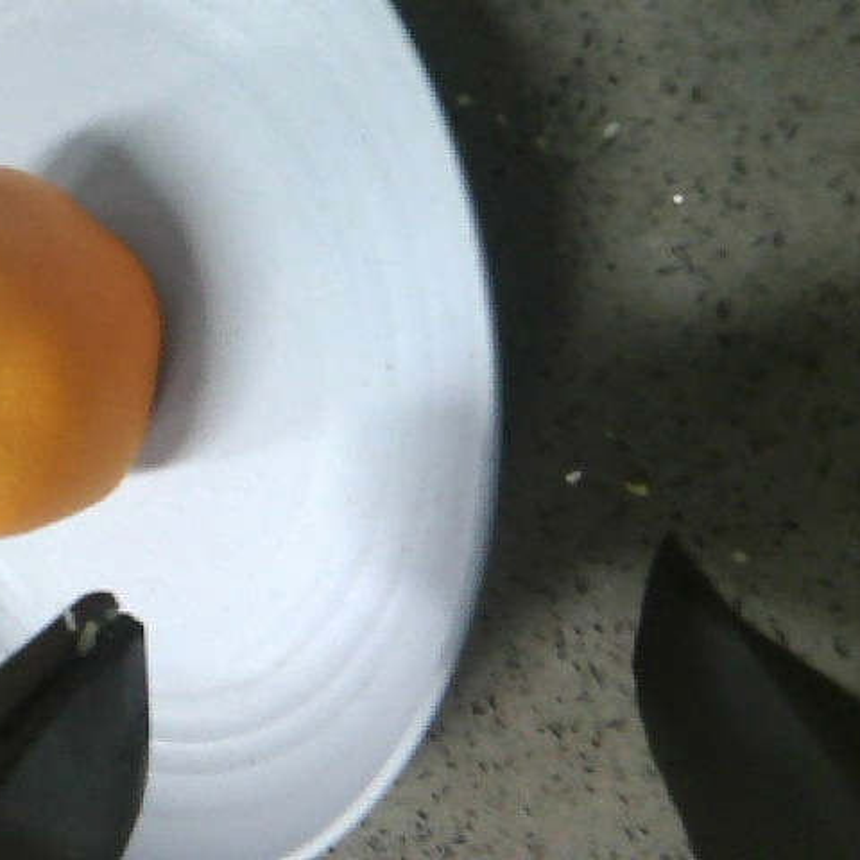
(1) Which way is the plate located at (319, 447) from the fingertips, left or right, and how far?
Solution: Just about 0.5in to the left.
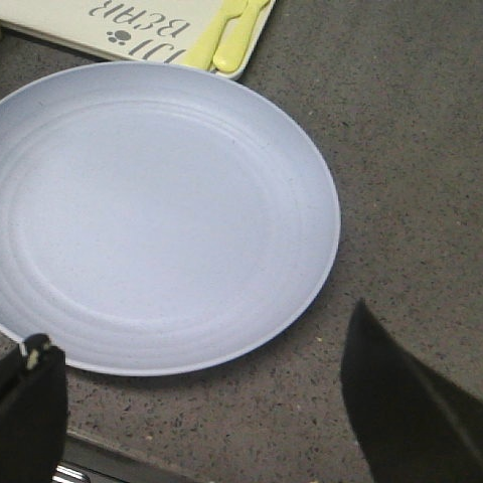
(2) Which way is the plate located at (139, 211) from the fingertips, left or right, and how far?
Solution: Just about 1.5in to the left.
